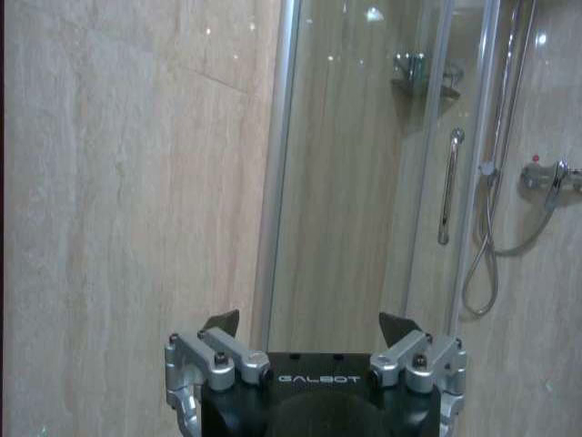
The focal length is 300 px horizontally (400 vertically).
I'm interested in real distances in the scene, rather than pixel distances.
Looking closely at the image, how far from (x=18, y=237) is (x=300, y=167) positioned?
1.699ft

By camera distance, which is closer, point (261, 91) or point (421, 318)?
point (421, 318)

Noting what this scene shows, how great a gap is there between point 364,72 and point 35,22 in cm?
55.2

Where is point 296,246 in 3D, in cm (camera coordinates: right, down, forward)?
(0.3, 4.3, 71.2)

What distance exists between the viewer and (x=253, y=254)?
73.7 centimetres

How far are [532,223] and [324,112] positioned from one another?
0.898m

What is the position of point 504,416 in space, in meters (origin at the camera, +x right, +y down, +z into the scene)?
(0.754, 0.527, 1.057)

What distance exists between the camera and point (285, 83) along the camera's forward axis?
2.367 ft

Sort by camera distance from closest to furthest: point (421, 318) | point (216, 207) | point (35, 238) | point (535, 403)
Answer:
point (35, 238)
point (421, 318)
point (216, 207)
point (535, 403)

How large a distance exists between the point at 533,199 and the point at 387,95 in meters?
0.838

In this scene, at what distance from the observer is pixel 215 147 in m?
0.633

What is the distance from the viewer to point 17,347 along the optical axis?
1.423ft

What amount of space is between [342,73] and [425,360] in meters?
0.609

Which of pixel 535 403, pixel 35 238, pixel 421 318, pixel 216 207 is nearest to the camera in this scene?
pixel 35 238

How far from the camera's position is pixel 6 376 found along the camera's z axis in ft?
1.408

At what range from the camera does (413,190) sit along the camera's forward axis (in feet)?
1.801

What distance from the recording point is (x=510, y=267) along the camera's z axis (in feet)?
3.553

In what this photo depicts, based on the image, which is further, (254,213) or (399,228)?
(254,213)

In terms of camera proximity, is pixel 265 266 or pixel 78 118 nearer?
pixel 78 118

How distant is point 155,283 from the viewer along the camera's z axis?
569mm

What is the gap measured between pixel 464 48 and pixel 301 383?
0.559 meters

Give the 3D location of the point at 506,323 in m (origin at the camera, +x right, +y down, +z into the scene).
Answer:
(0.773, 0.279, 1.074)

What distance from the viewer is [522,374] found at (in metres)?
1.033
